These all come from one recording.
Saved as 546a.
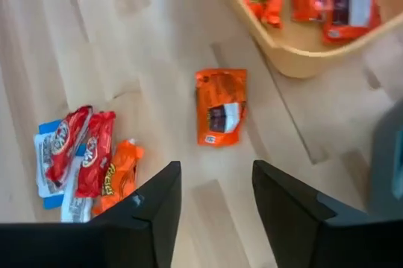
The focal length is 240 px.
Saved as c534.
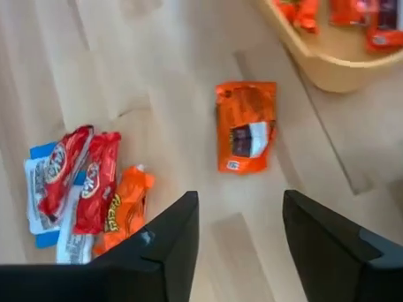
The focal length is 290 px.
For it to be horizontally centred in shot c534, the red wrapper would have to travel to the right.
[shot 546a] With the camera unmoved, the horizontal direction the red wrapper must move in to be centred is right.
